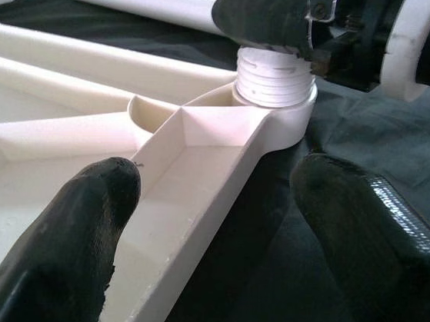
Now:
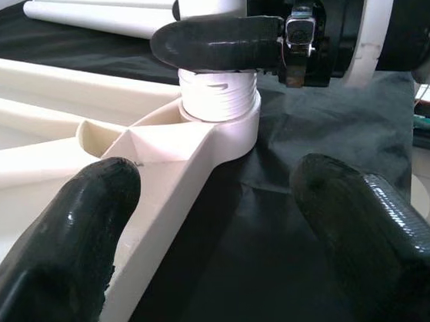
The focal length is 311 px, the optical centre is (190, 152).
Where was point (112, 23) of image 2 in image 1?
[160, 9]
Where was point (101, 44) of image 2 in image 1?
[146, 29]
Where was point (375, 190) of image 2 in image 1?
on the gripper
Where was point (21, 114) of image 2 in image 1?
[69, 86]
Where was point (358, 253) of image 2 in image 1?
on the gripper
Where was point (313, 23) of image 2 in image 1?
moved
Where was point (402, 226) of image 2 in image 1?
on the gripper
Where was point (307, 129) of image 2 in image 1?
[365, 133]
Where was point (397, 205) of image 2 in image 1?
on the gripper
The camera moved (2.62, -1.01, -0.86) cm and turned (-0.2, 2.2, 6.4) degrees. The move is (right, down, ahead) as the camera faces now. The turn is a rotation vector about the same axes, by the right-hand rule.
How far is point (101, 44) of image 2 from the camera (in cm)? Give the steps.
Match in image 1: (146, 29)
Lens distortion: small
Without the rotation = (146, 29) rotated by (0.2, -2.2, -6.4) degrees = (120, 33)
Shift in x = 120 - 101 = 19 px
Pixels from centre = 120 - 190 = -70 px
Depth = (focal length * move right - pixels from centre * move ahead) / shift = (311 * 2.62 - (-70) * (-0.86)) / 19 = (814.82 - 60.2) / 19 = 754.62 / 19 = 39.7 cm
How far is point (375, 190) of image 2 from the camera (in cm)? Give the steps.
Match in image 1: it moves with the camera, so can't triangulate
Depth by eye: about 6.9 cm
